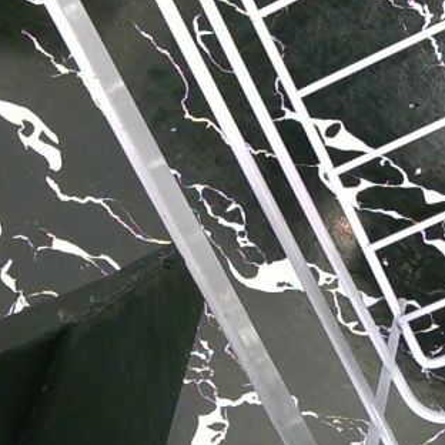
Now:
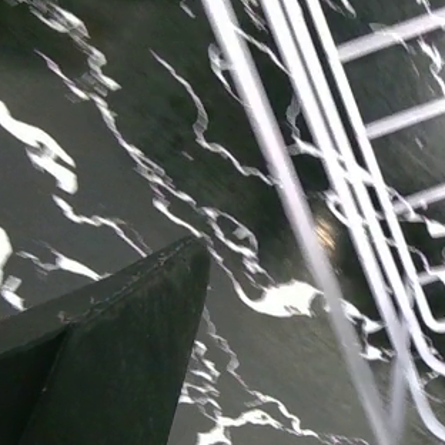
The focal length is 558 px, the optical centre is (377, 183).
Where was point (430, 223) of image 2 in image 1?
[425, 189]
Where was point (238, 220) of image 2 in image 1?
[226, 193]
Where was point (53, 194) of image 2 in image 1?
[43, 175]
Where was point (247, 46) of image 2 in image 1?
[227, 12]
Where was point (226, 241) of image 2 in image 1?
[214, 216]
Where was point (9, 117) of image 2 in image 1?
out of view
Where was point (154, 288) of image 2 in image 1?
on the gripper
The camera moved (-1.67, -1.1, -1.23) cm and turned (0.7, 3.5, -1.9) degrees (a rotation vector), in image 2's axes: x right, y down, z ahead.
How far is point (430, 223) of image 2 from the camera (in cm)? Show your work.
Match in image 1: (425, 189)
Lens distortion: small
With the camera's turn undone = (425, 189) rotated by (-0.7, -3.5, 1.9) degrees = (390, 197)
Disparity in x = 390 - 430 = -40 px
Pixels from centre = 390 - 377 = 13 px
Depth = (focal length * move right - pixels from centre * move ahead) / disparity = (558 * (-1.67) - 13 * (-1.23)) / (-40) = (-931.86 - (-15.99)) / (-40) = -915.87 / (-40) = 22.9 cm
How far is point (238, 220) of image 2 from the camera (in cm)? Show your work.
Match in image 1: (226, 193)
Lens distortion: small
With the camera's turn undone = (226, 193) rotated by (-0.7, -3.5, 1.9) degrees = (188, 194)
Disparity in x = 188 - 238 = -50 px
Pixels from centre = 188 - 377 = -189 px
Depth = (focal length * move right - pixels from centre * move ahead) / disparity = (558 * (-1.67) - (-189) * (-1.23)) / (-50) = (-931.86 - 232.47) / (-50) = -1164.33 / (-50) = 23.3 cm
